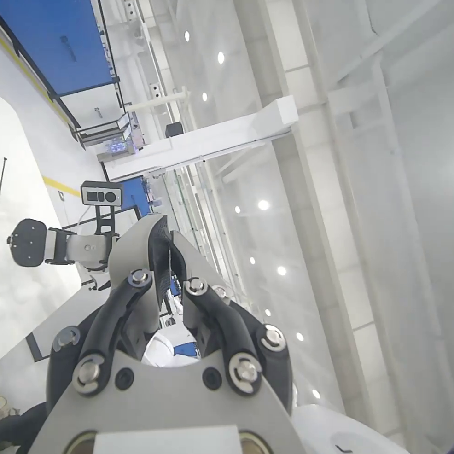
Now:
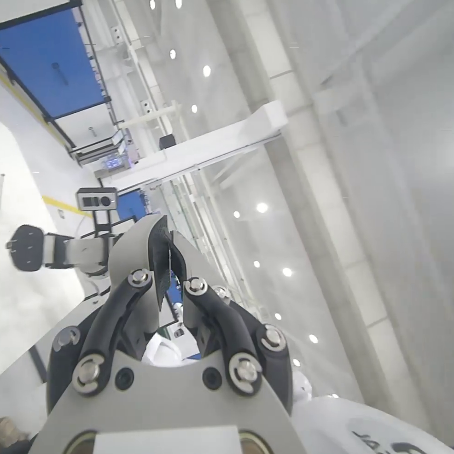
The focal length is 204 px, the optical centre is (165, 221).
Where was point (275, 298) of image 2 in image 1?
[266, 295]
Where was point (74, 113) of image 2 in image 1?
[80, 91]
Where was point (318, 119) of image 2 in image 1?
[330, 119]
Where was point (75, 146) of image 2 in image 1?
[79, 127]
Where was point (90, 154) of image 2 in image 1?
[94, 136]
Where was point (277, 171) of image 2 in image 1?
[282, 169]
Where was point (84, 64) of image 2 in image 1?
[93, 39]
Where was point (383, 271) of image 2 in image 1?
[375, 277]
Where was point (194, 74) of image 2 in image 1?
[207, 60]
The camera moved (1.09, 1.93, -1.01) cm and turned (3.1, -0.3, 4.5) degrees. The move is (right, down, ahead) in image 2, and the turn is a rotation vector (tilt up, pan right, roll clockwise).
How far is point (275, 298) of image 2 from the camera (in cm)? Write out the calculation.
In image 1: (266, 295)
Lens distortion: small
With the camera's turn undone = (266, 295) rotated by (-3.1, 0.3, -4.5) degrees = (275, 299)
Shift in y = 299 - 298 = 1 px, too small to triangulate
Depth by eye ≈ 420.5 cm
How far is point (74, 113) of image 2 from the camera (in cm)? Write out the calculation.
In image 1: (80, 91)
Lens distortion: small
With the camera's turn undone = (80, 91) rotated by (-3.1, 0.3, -4.5) degrees = (75, 113)
Shift in x = 75 - 74 = 1 px, too small to triangulate
Depth by eye ≈ 231.3 cm
